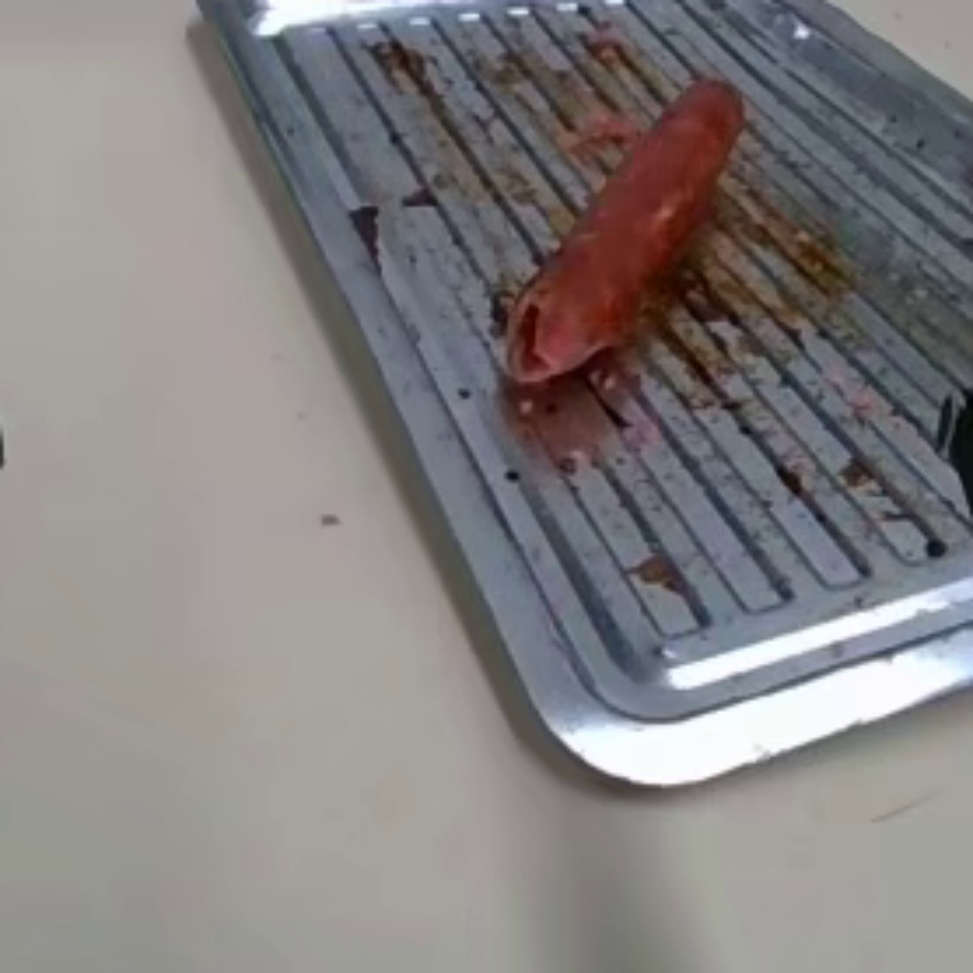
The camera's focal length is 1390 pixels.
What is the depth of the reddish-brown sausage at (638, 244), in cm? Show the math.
True size ≈ 1.7 cm
Edge pixels: (589, 207), (668, 266)
Size in pixels = √((668 - 589)² + (266 - 207)²) = 99 px
Distance from the camera = focal length × true size / size in pixels = 1390 × 1.7 / 99 = 23.9 cm
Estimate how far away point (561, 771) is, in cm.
16.7
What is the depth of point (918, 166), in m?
0.283
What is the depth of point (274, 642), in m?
0.180
